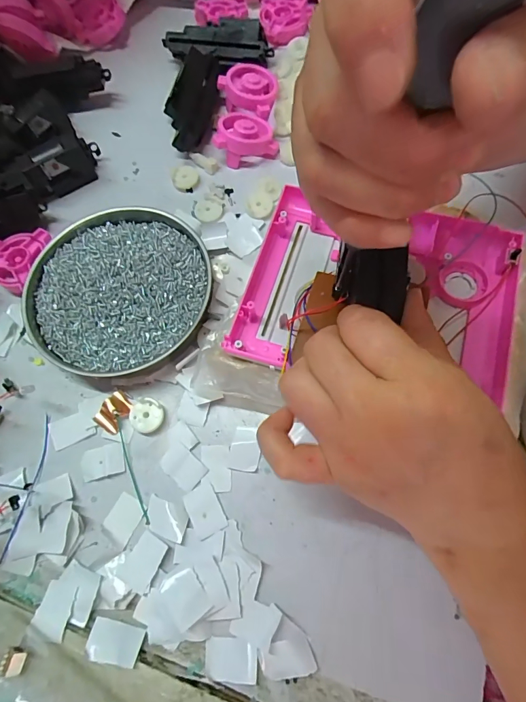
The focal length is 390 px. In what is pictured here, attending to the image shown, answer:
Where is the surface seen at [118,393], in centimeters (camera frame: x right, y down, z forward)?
(-10.1, 3.0, 26.9)

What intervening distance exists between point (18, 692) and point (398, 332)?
10.91 inches

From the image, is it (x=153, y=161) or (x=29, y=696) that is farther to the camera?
(x=153, y=161)

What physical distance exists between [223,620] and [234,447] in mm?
97

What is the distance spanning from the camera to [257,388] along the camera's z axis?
0.243 meters

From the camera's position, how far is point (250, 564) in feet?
0.758

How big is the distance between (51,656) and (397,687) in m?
0.191

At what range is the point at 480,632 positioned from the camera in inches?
6.65

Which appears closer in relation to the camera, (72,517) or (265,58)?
(72,517)

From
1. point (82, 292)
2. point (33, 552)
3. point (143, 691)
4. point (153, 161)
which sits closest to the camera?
point (143, 691)

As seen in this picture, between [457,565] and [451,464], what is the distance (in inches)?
2.07

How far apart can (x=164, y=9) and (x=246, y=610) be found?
0.577 metres

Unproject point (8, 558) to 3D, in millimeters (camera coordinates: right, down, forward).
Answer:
(-159, 129, 241)

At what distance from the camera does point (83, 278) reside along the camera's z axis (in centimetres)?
28.9

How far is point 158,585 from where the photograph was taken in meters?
0.228

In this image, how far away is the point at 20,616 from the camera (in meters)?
0.224

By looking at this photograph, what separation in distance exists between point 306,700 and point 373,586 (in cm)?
6.9

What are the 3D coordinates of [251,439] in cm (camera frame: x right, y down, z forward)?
(-0.7, 5.9, 25.8)

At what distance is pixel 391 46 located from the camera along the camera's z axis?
81 mm

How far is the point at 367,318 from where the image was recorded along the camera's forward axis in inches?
6.56

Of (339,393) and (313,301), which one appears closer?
(339,393)

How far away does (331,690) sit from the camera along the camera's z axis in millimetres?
210

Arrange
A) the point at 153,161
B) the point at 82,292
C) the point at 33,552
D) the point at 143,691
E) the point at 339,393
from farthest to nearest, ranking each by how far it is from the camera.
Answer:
the point at 153,161
the point at 82,292
the point at 33,552
the point at 143,691
the point at 339,393
